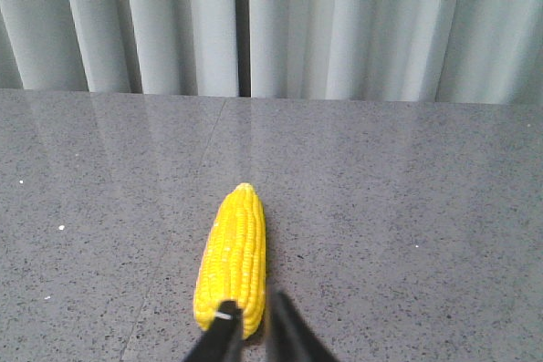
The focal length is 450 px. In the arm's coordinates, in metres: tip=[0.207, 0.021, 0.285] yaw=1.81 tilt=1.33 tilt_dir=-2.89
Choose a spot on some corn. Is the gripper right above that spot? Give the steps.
Corn: at (231, 274)
Spot straight below the gripper: (259, 331)
Offset right in the image ≈ -0.023 m
Offset up in the image ≈ 0.158 m
Image right, in the arm's axes = (cos(yaw), sin(yaw)) = (cos(1.81), sin(1.81)) = (-0.237, 0.972)
Image up, in the arm's axes = (-sin(yaw), cos(yaw)) = (-0.972, -0.237)
Move = offset right × image right + offset up × image up = -0.023 × (-0.237, 0.972) + 0.158 × (-0.972, -0.237) = (-0.148, -0.060) m
New position = tip + move = (0.207, 0.021) + (-0.148, -0.060) = (0.059, -0.039) m
Distance to move = √((-0.148)² + (-0.060)²) = 0.160 m
Lined up (within 0.02 m)? 0.160 ≥ 0.02, so no
